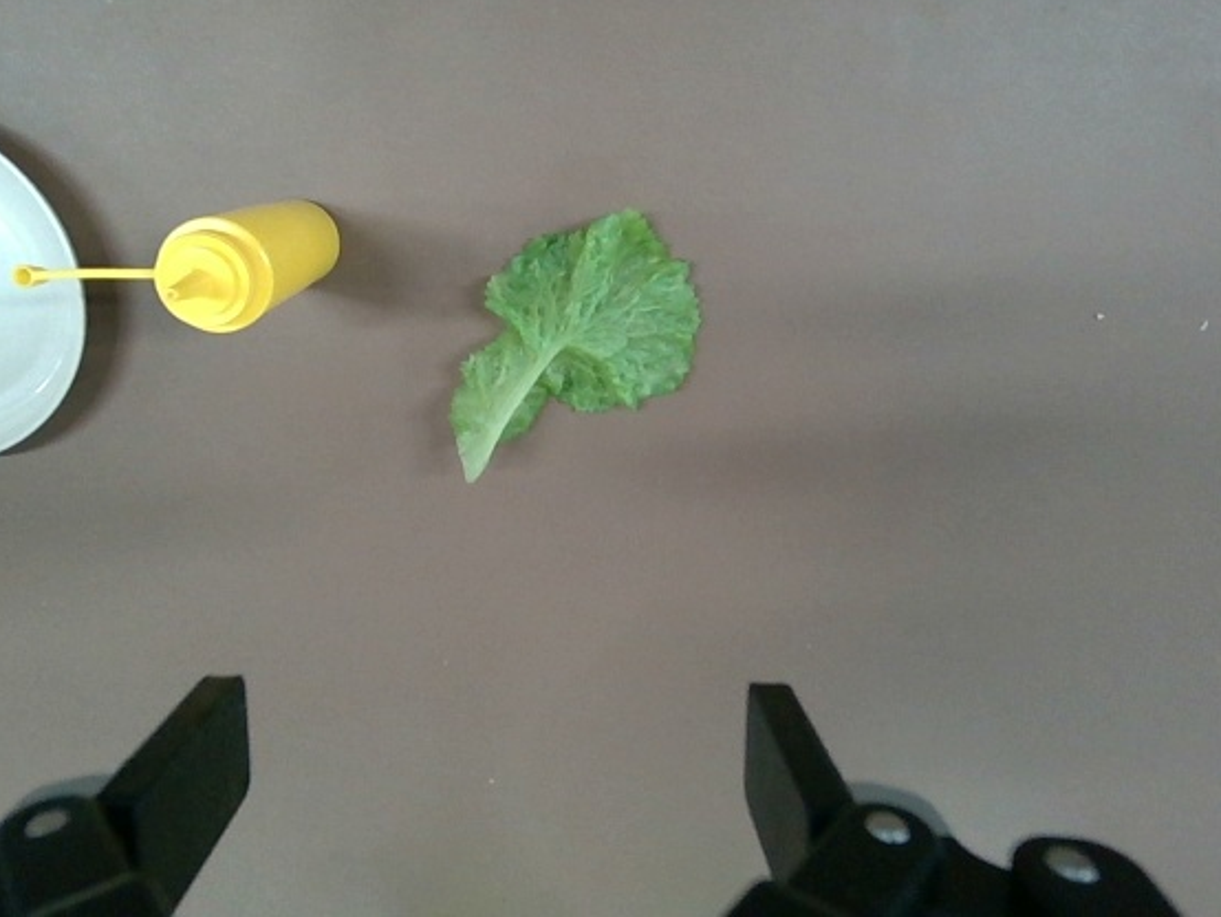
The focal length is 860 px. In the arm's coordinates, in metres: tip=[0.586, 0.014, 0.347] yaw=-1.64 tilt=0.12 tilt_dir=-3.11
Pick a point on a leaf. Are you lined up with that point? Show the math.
Leaf: at (596, 305)
Where the gripper would land: (528, 364)
Offset right in the image ≈ 0.038 m
Offset up in the image ≈ 0.032 m
Image right, in the arm's axes = (cos(yaw), sin(yaw)) = (cos(-1.64), sin(-1.64)) = (-0.069, -0.998)
Image up, in the arm's axes = (-sin(yaw), cos(yaw)) = (0.998, -0.069)
Move = offset right · image right + offset up · image up = 0.038 · (-0.069, -0.998) + 0.032 · (0.998, -0.069) = (0.029, -0.040) m
New position = tip + move = (0.586, 0.014) + (0.029, -0.040) = (0.615, -0.026) m
Distance to move = √(0.029² + (-0.040)²) = 0.049 m
Lined up (within 0.02 m)? 0.049 ≥ 0.02, so no
